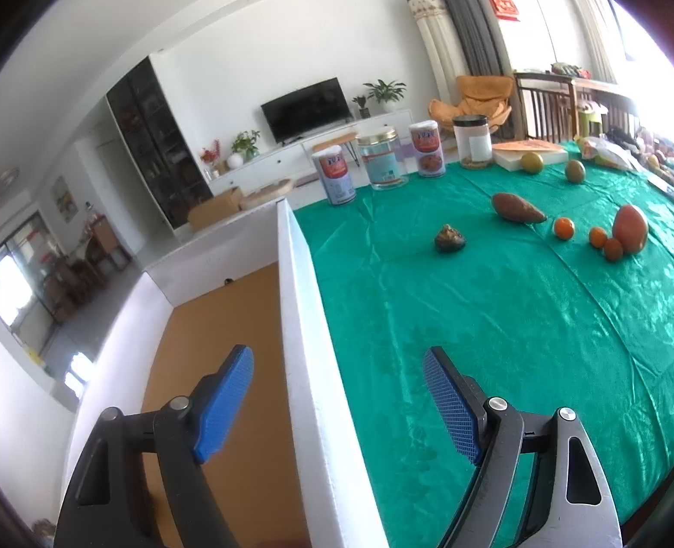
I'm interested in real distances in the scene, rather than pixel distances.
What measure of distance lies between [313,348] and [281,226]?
184mm

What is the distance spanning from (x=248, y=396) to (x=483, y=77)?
274.6 cm

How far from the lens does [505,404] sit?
0.07 m

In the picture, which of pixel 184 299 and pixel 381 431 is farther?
pixel 184 299

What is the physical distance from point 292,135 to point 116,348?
2.83m

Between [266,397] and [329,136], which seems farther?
[329,136]

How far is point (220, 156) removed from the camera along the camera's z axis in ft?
8.66

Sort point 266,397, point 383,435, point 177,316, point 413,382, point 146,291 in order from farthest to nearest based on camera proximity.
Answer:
point 177,316, point 146,291, point 266,397, point 413,382, point 383,435

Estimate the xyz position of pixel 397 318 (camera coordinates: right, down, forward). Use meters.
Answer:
(0.065, 0.047, 0.278)

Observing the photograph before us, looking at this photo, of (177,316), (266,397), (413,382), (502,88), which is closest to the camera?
(413,382)

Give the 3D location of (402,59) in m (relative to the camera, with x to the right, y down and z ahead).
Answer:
(0.700, -2.306, 2.113)

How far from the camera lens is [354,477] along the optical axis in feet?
0.41

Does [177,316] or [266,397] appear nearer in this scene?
[266,397]

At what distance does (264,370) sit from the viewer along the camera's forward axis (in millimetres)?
275

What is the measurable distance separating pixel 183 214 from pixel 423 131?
3.24 metres

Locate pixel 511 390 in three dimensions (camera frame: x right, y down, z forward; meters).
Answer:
(0.146, 0.096, 0.172)

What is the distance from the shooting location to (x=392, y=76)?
2.23 m

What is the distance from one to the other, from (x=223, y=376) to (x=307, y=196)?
91.53 inches

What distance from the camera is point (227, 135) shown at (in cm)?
251.2

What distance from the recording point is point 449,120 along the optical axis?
163.7cm

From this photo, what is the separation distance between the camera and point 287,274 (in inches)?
8.79

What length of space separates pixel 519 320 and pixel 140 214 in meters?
4.88

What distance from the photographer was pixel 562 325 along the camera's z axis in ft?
0.62
